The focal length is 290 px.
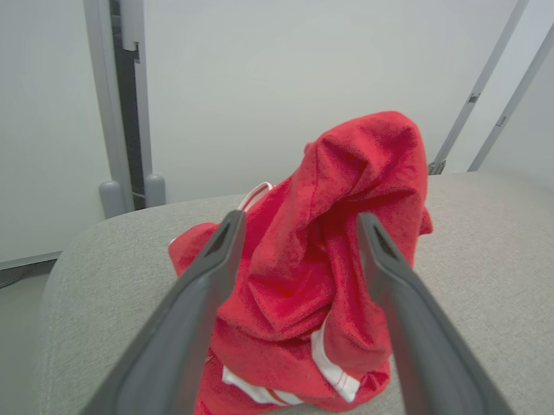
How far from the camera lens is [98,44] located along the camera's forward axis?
0.452 m

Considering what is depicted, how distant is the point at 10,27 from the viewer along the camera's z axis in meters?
0.395

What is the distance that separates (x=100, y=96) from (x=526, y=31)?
112.2 centimetres

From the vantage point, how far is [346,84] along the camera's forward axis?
680mm

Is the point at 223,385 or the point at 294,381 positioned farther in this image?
the point at 223,385

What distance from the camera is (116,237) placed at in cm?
34.1

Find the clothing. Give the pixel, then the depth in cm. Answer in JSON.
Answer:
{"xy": [307, 271], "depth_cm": 15.8}

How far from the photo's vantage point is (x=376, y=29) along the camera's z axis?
0.619 metres

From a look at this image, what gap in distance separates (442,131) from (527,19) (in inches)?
15.50

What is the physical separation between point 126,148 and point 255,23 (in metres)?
0.343

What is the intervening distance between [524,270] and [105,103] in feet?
2.358

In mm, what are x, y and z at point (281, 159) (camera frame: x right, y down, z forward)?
(11, -127, 751)

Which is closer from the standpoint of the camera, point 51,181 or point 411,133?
point 411,133

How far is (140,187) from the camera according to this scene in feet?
2.076

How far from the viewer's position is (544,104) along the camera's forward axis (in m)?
0.733

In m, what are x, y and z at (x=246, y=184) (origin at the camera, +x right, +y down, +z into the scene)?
(-0.081, -0.060, 0.751)

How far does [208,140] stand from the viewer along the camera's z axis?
63.1 cm
